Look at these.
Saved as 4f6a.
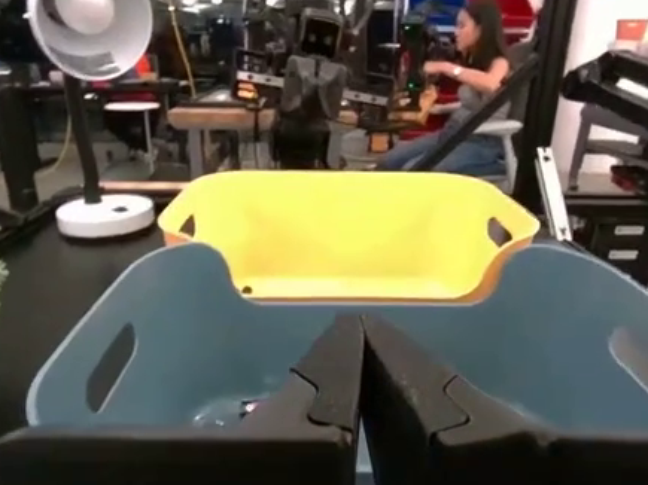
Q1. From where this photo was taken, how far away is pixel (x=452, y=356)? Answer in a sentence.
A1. I'd estimate 303 mm.

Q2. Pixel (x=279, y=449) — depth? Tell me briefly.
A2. About 34 mm.

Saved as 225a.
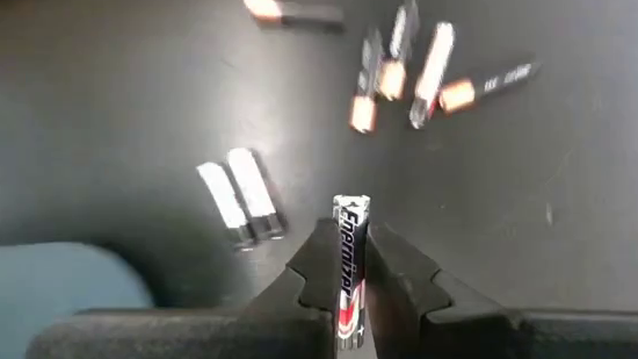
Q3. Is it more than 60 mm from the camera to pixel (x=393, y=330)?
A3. yes

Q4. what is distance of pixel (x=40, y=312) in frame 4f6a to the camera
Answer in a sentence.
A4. Its depth is about 478 mm.

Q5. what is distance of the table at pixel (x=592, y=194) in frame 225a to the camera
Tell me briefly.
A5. About 167 mm from the camera.

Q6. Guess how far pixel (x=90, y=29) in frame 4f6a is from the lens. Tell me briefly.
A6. 602 mm.

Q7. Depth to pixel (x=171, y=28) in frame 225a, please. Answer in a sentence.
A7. I'd say 182 mm.

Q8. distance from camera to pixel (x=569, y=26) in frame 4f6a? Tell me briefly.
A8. About 672 mm.

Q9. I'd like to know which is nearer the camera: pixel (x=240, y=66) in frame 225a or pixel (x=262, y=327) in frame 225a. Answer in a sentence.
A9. The nearer one is pixel (x=262, y=327) in frame 225a.

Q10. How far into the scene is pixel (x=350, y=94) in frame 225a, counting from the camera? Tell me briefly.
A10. 174 mm from the camera.

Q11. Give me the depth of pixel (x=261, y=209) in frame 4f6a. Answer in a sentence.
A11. The depth is 494 mm.

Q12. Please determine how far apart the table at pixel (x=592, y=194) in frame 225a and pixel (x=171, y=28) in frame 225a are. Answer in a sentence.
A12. I get 211 mm.

